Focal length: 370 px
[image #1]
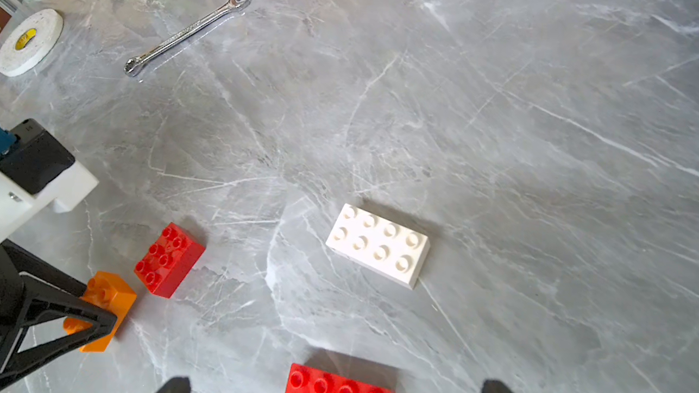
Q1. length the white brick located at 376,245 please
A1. About 66 mm

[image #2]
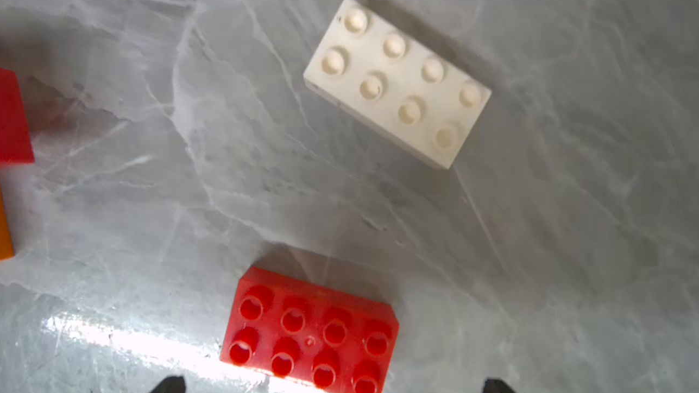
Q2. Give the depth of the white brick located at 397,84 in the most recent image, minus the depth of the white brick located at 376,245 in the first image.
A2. -111 mm

